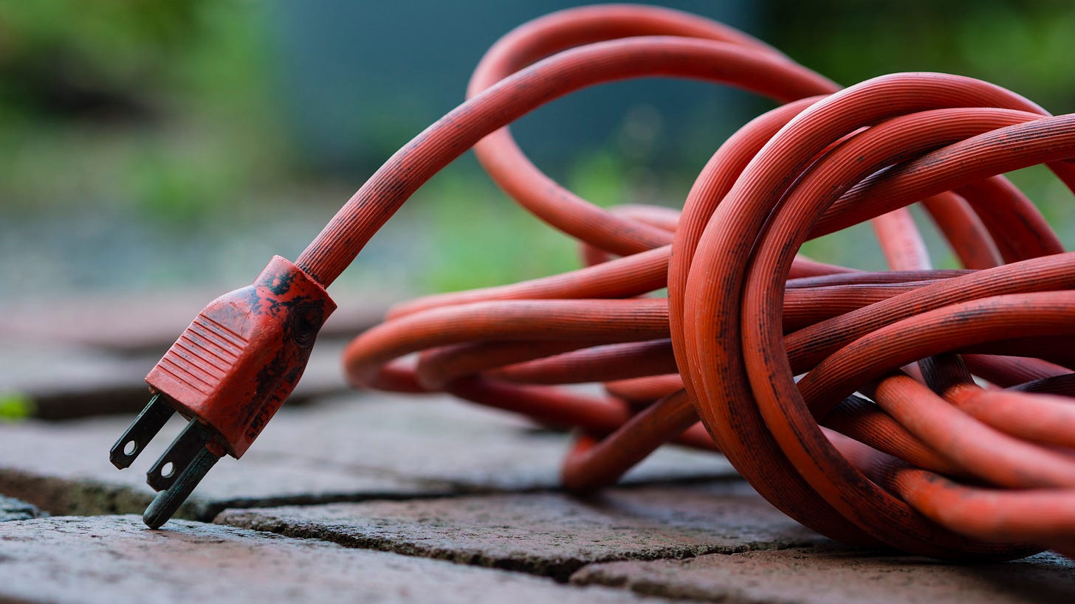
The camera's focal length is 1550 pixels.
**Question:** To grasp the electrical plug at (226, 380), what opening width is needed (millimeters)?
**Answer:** 23 mm

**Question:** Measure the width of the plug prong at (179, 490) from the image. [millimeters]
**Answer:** 4 mm

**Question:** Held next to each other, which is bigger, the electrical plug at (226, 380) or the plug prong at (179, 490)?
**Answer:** The electrical plug

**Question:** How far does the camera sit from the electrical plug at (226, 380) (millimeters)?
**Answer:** 298 mm

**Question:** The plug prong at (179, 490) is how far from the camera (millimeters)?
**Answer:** 314 mm

